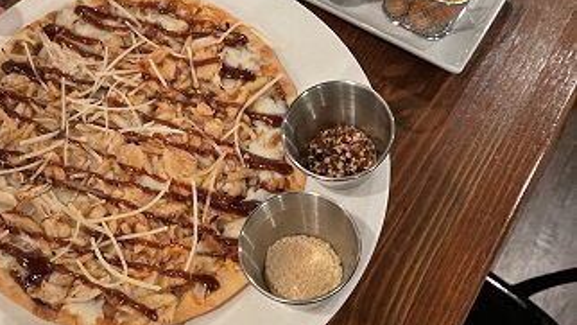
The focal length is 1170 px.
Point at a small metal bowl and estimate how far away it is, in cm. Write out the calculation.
Location: (298, 223)
Edge pixels: (239, 243), (357, 230)
Span in pixels = √((357 - 239)² + (243 - 230)²) = 119 px
Real span ≈ 8.3 cm
Depth = focal length × real span / span in pixels = 1170 × 8.3 / 119 = 81.6 cm
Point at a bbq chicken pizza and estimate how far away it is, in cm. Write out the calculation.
Location: (119, 160)
Edge pixels: (11, 297), (233, 20)
Span in pixels = √((233 - 11)² + (297 - 20)²) = 355 px
Real span ≈ 26.7 cm
Depth = focal length × real span / span in pixels = 1170 × 26.7 / 355 = 88.0 cm
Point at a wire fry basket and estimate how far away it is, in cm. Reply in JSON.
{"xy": [430, 6], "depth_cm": 90.2}
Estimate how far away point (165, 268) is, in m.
0.831
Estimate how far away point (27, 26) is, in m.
0.930
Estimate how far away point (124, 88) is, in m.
0.917
